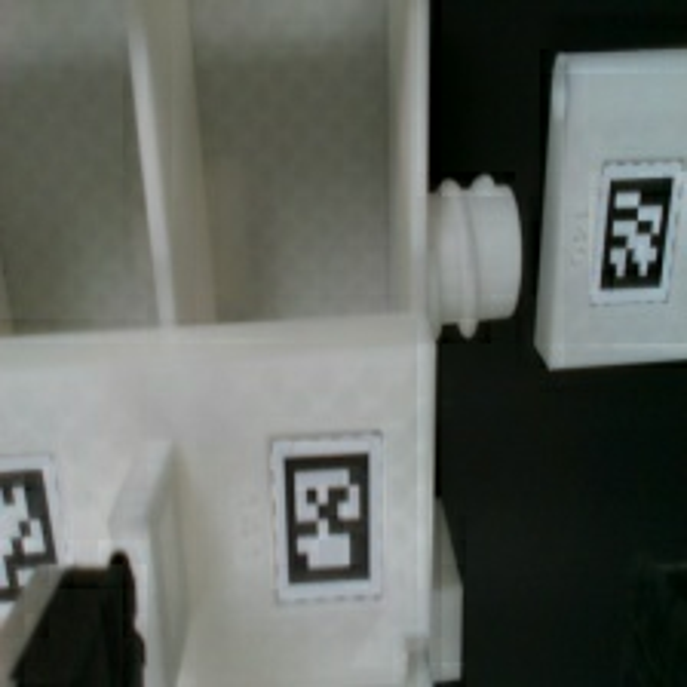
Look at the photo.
Operator: What's the camera's distance to the spot at pixel (277, 492)? [centimetres] Answer in a sentence.
Robot: The spot at pixel (277, 492) lies at roughly 11.3 centimetres from the camera.
Operator: Estimate, in the real 3D scene, the distance from the spot at pixel (621, 259) to the spot at pixel (277, 492). [centimetres] Answer in a sentence.
Robot: The real-world distance between the spot at pixel (621, 259) and the spot at pixel (277, 492) is approximately 11.3 centimetres.
Operator: Estimate depth: the spot at pixel (621, 259). [centimetres] Answer in a sentence.
Robot: The distance between the lens and the spot at pixel (621, 259) is 15.1 centimetres.
